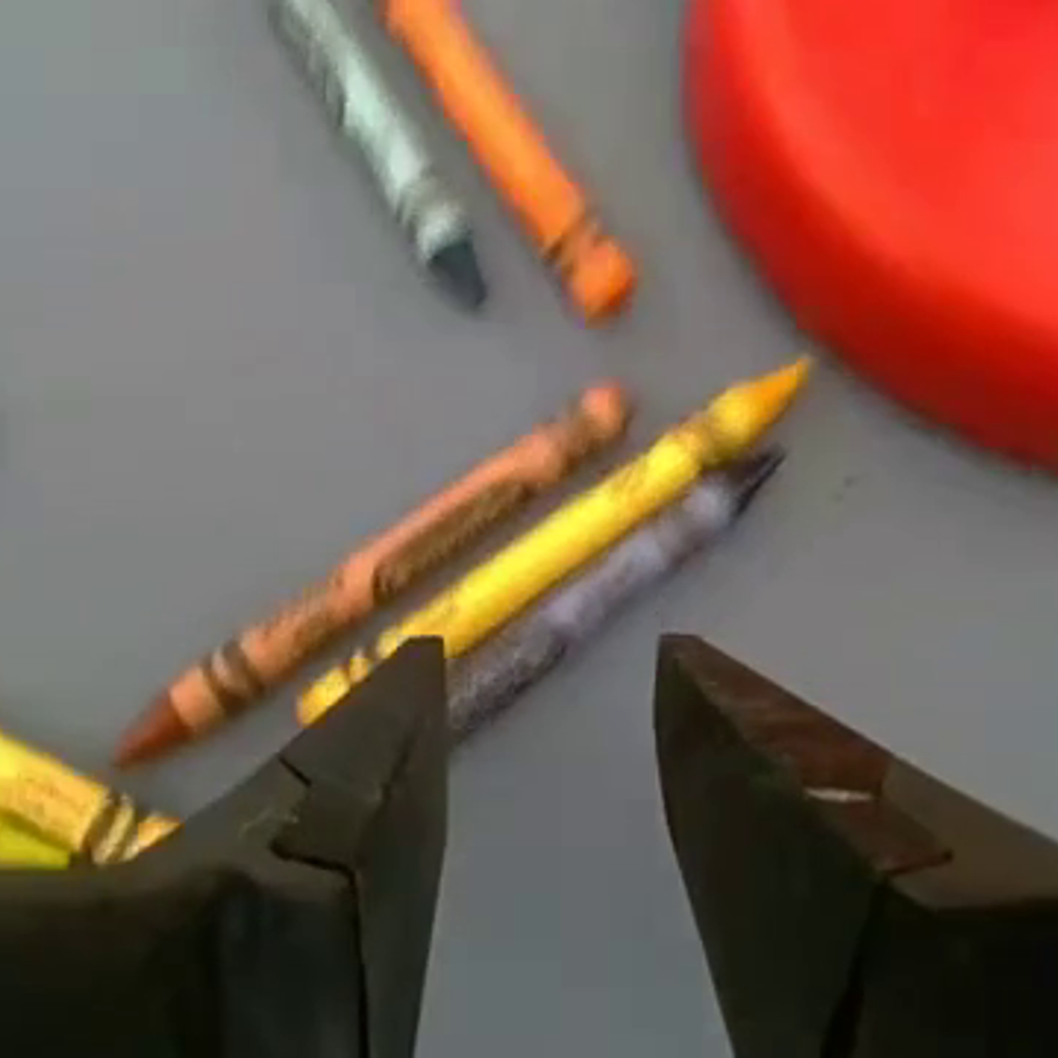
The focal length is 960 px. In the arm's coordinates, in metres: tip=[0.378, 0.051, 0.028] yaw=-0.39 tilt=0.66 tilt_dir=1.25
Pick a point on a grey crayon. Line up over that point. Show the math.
Grey crayon: at (592, 601)
Going straight down, the gripper lands at: (554, 715)
Gap right in the image ≈ 0.006 m
Gap up in the image ≈ 0.017 m
Image right, in the arm's axes = (cos(yaw), sin(yaw)) = (cos(-0.39), sin(-0.39)) = (0.925, -0.380)
Image up, in the arm's axes = (-sin(yaw), cos(yaw)) = (0.380, 0.925)
Move = gap right × image right + gap up × image up = 0.006 × (0.925, -0.380) + 0.017 × (0.380, 0.925) = (0.012, 0.013) m
New position = tip + move = (0.378, 0.051) + (0.012, 0.013) = (0.390, 0.064) m
Length of the move = √(0.012² + 0.013²) = 0.018 m
Lined up before the move (within 0.02 m)? 0.018 < 0.02, so yes
